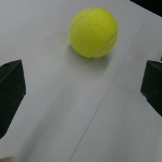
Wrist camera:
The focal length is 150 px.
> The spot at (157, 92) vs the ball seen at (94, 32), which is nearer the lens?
The spot at (157, 92).
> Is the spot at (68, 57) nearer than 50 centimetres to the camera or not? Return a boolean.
True
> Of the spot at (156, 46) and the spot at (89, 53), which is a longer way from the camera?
The spot at (156, 46).
